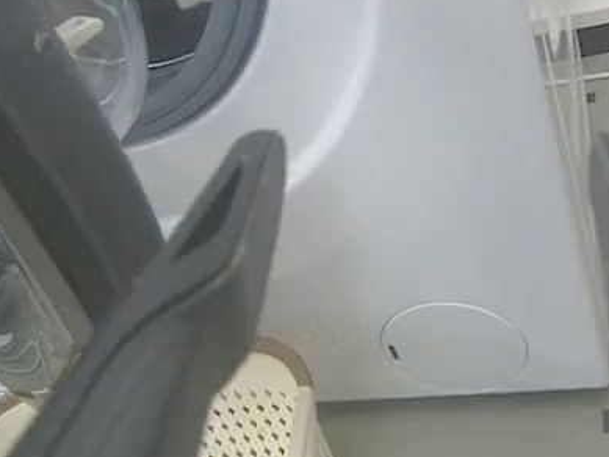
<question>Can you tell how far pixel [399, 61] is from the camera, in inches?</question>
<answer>approx. 17.0 inches</answer>
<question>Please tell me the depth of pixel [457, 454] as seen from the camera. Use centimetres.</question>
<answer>approx. 64.5 centimetres</answer>
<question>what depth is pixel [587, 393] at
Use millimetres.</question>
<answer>approx. 633 millimetres</answer>
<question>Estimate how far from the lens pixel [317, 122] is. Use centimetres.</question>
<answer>approx. 49.6 centimetres</answer>
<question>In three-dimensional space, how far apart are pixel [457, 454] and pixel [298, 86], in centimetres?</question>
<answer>approx. 34.3 centimetres</answer>
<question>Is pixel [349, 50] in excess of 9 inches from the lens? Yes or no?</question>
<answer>yes</answer>
